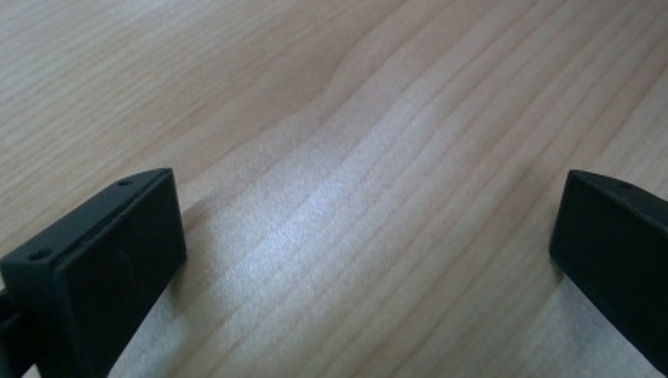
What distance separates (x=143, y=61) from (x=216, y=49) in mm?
24

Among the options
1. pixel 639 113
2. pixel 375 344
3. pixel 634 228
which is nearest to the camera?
pixel 634 228

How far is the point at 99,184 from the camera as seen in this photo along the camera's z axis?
0.358ft

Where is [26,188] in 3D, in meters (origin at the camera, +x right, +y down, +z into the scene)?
(-0.087, 0.000, 0.109)

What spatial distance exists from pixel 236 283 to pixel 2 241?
65 mm

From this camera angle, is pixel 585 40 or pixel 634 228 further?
pixel 585 40

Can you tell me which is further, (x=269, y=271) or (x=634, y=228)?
(x=269, y=271)

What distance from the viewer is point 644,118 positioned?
0.115 meters

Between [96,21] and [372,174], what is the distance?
0.350 ft

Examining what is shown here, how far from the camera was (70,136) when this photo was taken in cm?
11.4

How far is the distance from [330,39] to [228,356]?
0.100m

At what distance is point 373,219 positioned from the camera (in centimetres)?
10.5

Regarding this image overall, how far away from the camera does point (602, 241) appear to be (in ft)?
0.240

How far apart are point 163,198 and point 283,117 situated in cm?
4.8

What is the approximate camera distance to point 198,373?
0.092 meters

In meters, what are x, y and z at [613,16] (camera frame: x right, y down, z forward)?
(0.098, -0.061, 0.129)

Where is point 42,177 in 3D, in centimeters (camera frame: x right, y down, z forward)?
(-8.4, -0.3, 11.0)

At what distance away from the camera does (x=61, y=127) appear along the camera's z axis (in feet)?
0.377

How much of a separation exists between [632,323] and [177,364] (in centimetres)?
9.9

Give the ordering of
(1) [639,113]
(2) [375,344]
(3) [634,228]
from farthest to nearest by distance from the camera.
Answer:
(1) [639,113] > (2) [375,344] > (3) [634,228]

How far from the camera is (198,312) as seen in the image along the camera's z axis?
97mm

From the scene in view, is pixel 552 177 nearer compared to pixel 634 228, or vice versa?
pixel 634 228

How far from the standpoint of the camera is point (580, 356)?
0.092m
